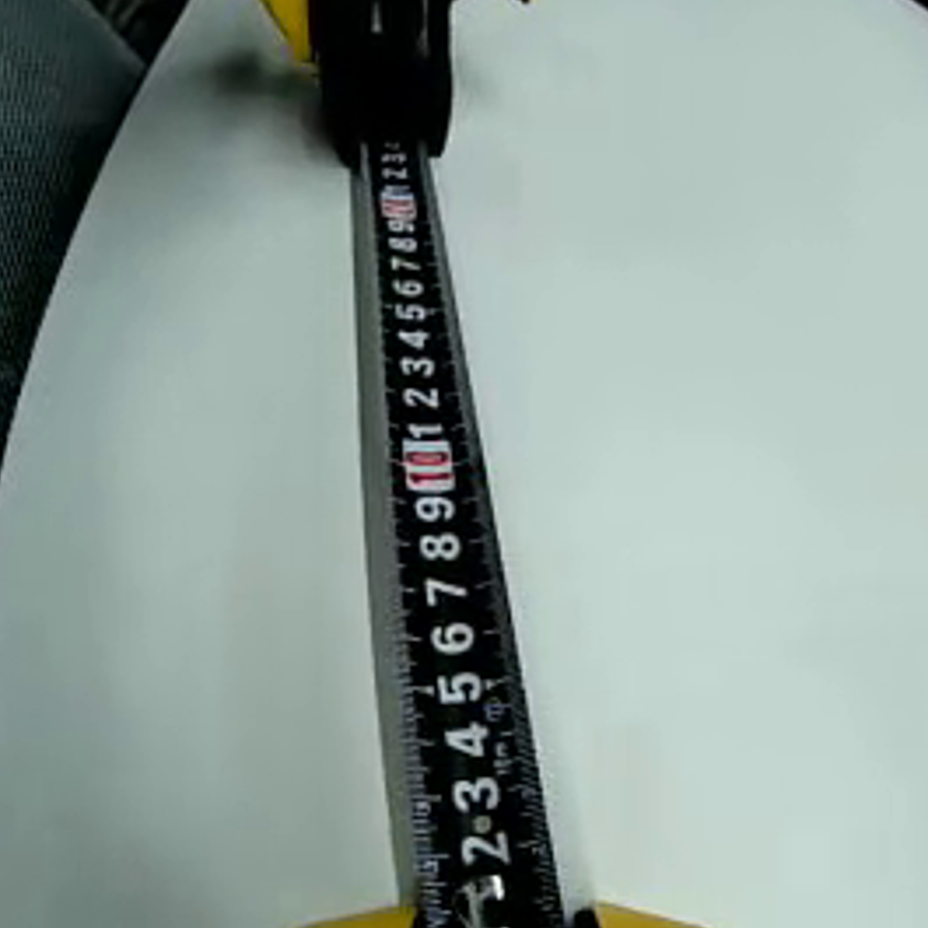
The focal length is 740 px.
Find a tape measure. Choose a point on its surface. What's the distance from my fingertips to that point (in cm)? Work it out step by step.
Where the fingertips would meet: at (526, 877), depth ≈ 12.5 cm
Tape measure: at (453, 702), depth ≈ 13.6 cm
Forward = object depth − fingertip depth = 13.6 − 12.5 = 1.1 cm
Right of the fingertips ≈ -1.4 cm
Down from the fingertips ≈ -3.1 cm
Distance = √(forward² + right² + down²) = √(1.1² + (-1.4)² + (-3.1)²) = 3.6 cm
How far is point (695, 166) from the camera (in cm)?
23.5
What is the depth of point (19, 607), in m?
0.149
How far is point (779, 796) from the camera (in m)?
0.136
